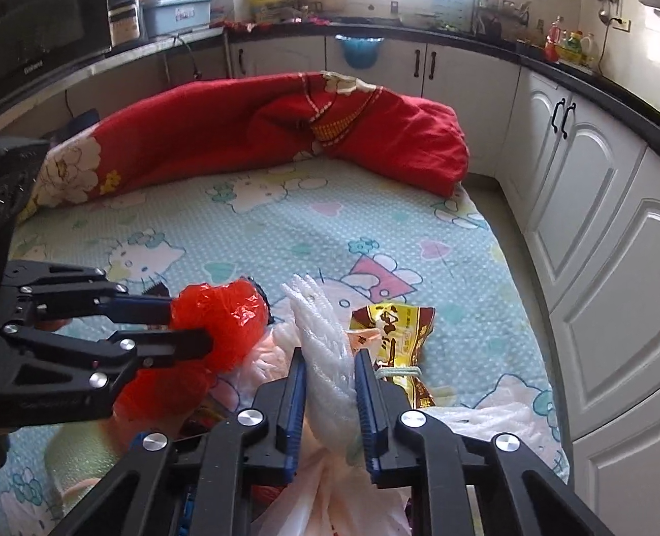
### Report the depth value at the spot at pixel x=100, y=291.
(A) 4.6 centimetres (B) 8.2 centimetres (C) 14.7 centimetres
C

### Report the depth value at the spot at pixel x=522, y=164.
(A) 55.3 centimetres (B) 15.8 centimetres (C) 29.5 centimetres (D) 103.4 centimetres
D

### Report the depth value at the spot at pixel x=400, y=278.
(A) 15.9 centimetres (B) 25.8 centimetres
B

